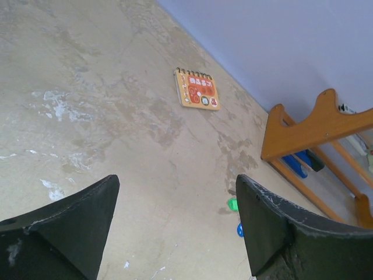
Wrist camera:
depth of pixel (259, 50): 54.2 cm
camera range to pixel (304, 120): 49.9 cm
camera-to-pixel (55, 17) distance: 34.8 cm
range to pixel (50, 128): 29.2 cm
